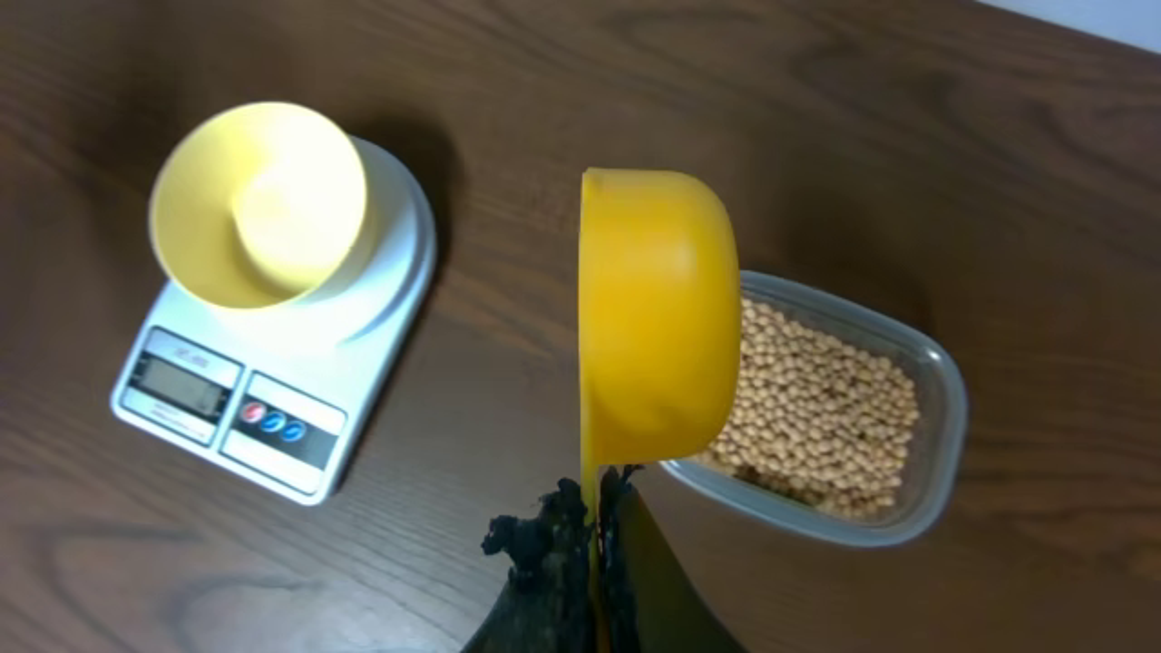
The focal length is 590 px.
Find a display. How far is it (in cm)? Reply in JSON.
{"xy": [167, 380], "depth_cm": 36.2}
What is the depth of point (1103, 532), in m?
0.352
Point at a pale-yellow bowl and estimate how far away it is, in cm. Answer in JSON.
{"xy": [260, 216], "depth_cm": 35.9}
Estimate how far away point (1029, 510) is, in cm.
35.5
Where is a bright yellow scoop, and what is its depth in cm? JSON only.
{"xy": [659, 309], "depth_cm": 9.5}
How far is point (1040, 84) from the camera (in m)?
0.413
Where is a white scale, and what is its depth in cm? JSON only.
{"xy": [247, 387], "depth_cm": 35.9}
